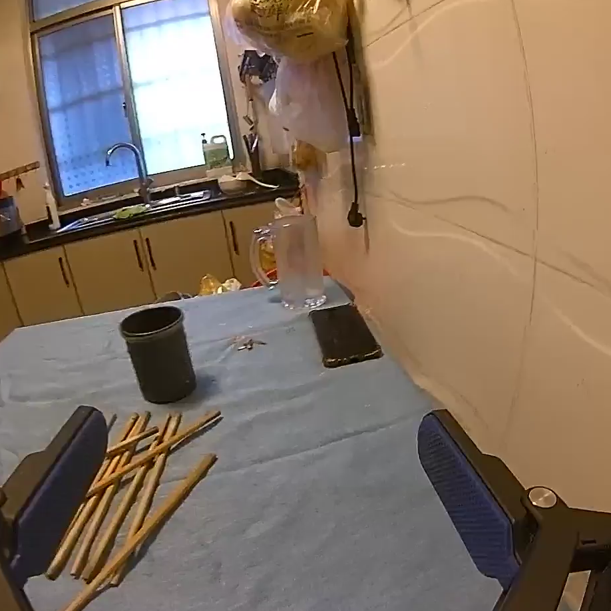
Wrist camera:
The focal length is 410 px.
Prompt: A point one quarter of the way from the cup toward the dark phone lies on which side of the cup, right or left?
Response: right

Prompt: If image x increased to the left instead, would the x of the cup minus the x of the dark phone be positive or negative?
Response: positive

